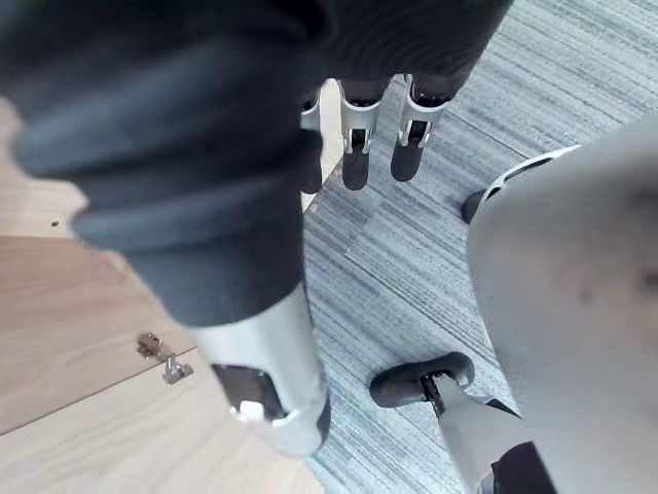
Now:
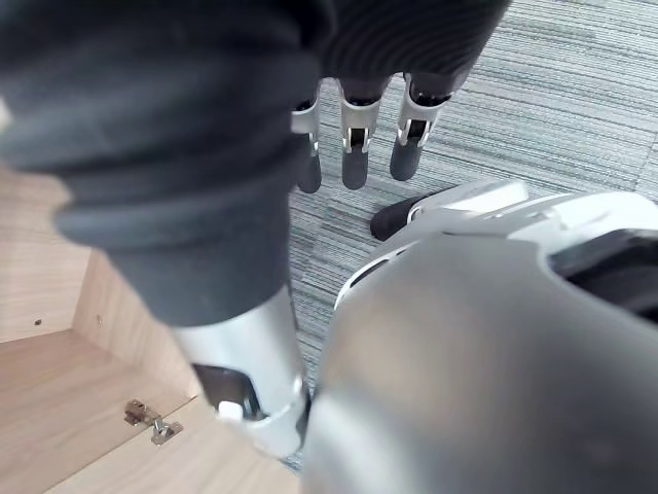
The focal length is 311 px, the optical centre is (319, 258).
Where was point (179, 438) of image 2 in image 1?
[190, 381]
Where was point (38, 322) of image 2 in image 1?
[55, 224]
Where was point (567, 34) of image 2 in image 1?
out of view
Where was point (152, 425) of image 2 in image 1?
[165, 362]
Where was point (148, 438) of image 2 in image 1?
[159, 375]
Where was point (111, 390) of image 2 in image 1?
[125, 315]
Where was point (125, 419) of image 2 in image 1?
[138, 350]
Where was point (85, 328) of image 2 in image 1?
hidden
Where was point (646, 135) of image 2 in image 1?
out of view
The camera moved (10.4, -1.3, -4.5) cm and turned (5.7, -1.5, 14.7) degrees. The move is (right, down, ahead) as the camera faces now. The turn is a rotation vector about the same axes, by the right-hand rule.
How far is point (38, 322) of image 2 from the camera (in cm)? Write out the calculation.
In image 1: (55, 224)
Lens distortion: small
Corrected for the turn = (55, 224) rotated by (-5.7, 1.5, -14.7) degrees = (71, 321)
Shift in x = 71 - 38 = 33 px
Pixels from centre = 71 - 319 = -248 px
Depth = (focal length * move right - pixels from centre * move ahead) / shift = (311 * 10.4 - (-248) * (-4.5)) / 33 = (3234.4 - 1116) / 33 = 2118.4 / 33 = 64.2 cm
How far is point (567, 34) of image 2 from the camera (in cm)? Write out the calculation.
In image 1: out of view, so can't triangulate
Estimated depth: about 49.7 cm
